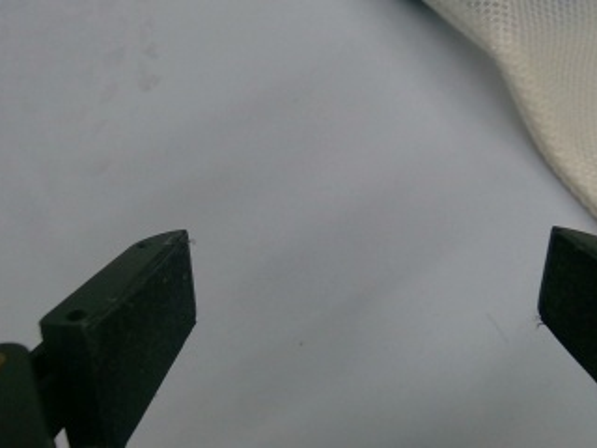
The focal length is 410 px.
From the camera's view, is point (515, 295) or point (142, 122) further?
point (142, 122)

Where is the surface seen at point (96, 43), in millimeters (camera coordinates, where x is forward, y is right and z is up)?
(239, -117, 104)

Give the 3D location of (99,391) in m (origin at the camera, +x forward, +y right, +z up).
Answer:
(0.065, -0.031, -0.026)

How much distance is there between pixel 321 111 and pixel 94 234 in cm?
12.5

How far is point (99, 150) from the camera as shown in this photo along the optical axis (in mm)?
212

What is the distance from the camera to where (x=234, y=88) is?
0.217 metres

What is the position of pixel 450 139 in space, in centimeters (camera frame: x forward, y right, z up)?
(19.4, 7.5, 4.2)

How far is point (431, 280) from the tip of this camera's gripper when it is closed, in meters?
0.073

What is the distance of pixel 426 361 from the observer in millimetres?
159

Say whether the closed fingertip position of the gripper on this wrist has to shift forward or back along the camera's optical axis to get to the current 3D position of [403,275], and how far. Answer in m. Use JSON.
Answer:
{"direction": "forward", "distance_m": 0.061}

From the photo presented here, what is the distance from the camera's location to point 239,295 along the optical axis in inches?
6.96

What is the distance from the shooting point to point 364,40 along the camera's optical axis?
0.221m

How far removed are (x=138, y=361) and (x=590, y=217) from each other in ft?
0.623

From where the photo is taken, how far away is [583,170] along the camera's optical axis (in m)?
0.177

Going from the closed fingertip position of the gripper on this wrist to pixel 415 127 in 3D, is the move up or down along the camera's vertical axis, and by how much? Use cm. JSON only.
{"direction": "up", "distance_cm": 5.4}

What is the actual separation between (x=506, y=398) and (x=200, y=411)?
0.120m

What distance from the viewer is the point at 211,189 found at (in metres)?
0.197

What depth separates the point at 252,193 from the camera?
19.4 centimetres

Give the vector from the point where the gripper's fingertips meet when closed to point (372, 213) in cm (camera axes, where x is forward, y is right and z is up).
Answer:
(7.2, 1.6, 1.1)

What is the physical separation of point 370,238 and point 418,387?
0.212 feet

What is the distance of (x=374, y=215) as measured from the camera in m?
0.184

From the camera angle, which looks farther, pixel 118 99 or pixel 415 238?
pixel 118 99

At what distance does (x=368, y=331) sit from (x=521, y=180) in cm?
10.1

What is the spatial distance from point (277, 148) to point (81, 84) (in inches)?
4.69

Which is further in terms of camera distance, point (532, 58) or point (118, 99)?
point (118, 99)
